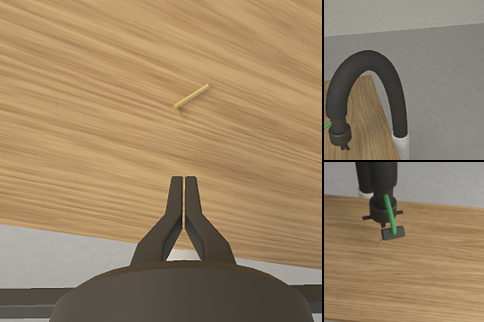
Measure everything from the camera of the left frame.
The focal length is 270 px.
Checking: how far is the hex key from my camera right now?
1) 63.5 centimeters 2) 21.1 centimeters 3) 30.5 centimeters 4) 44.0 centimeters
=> 2
